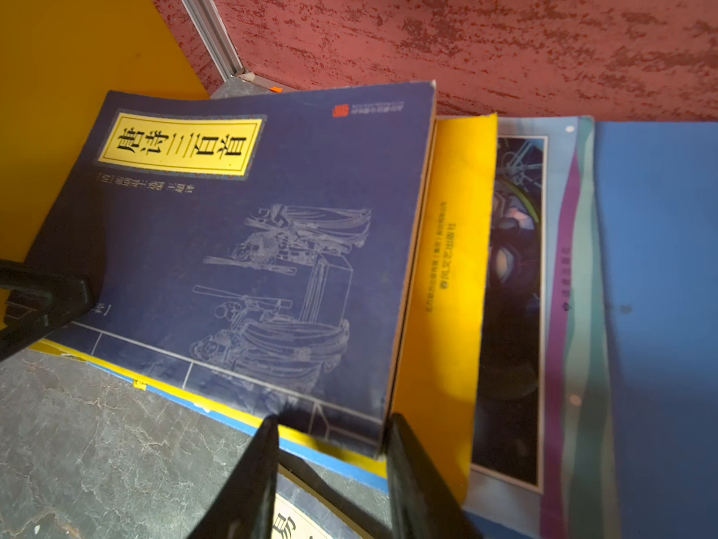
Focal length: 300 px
How far should I advance the hand so its fingertips are level with the navy yellow-labelled paperback near <247, 261>? Reply in plain English. 0.046 m in the pointing direction.
Relative to my gripper, is the navy yellow-labelled paperback near <247, 261> on the left or the right? Reply in plain English. Easy: left.
